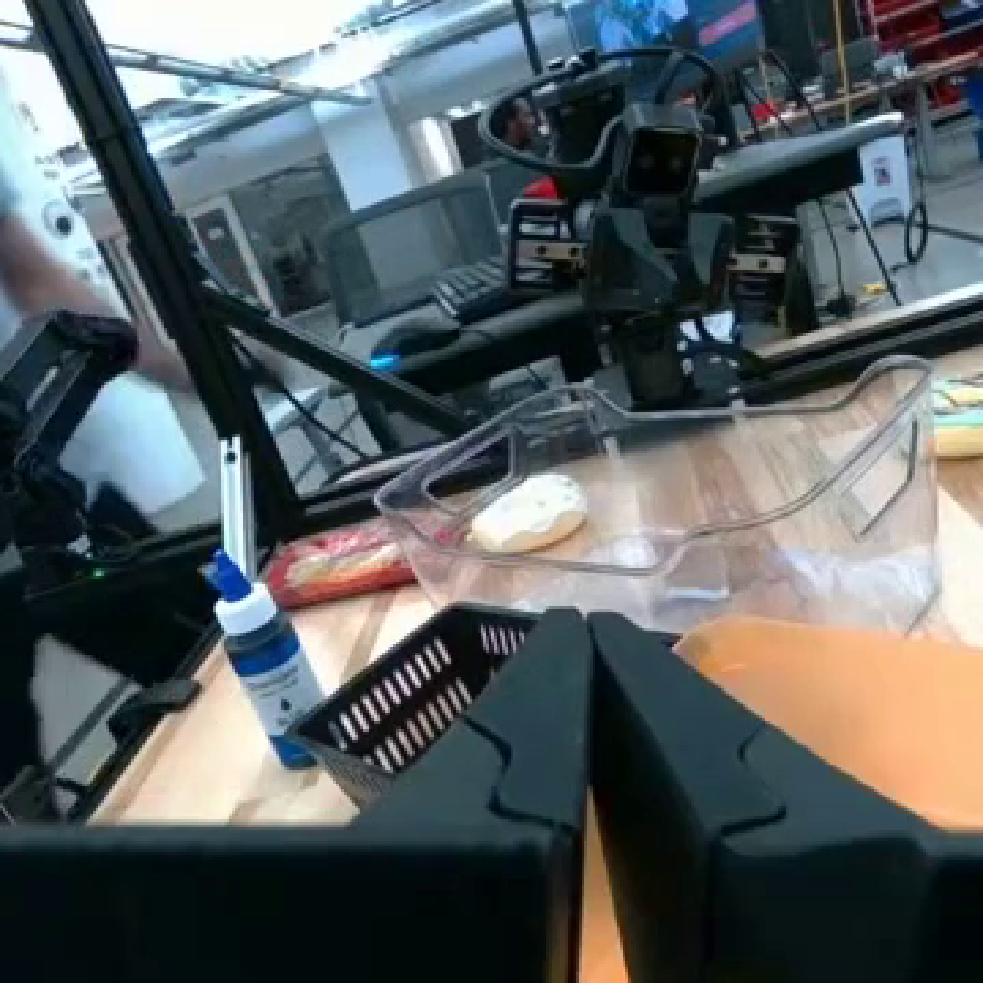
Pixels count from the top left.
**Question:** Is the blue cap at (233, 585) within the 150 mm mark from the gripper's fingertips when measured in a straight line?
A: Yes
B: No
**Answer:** B: No

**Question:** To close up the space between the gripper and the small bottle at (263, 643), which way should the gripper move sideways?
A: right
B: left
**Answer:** B: left

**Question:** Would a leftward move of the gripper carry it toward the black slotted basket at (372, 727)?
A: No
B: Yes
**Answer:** B: Yes

